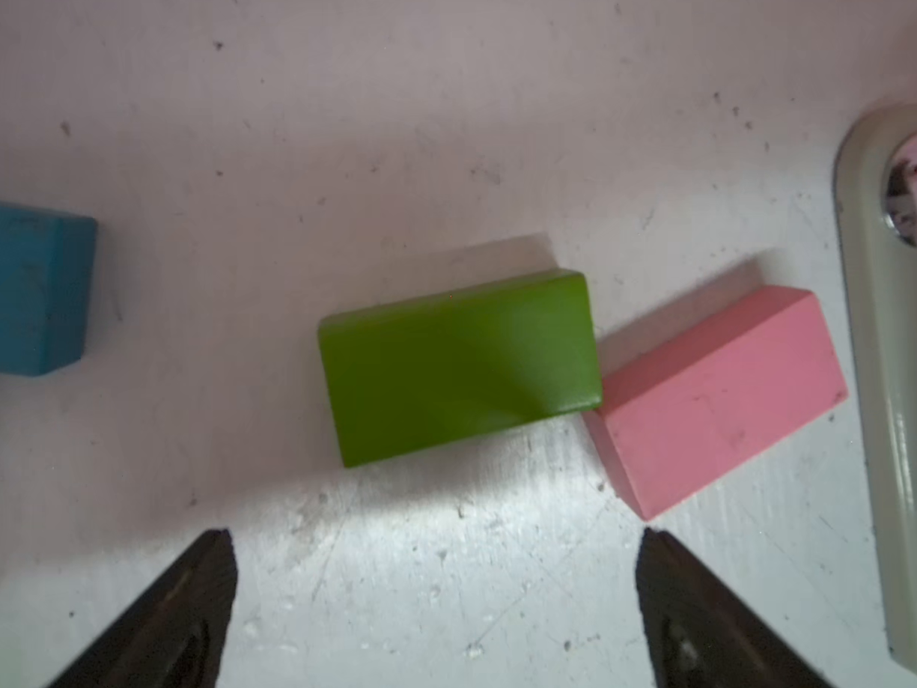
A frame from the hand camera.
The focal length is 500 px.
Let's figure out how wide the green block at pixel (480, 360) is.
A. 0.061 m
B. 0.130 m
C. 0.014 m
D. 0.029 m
D
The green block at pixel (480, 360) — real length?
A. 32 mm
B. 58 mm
B
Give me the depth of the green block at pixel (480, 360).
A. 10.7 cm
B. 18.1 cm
A
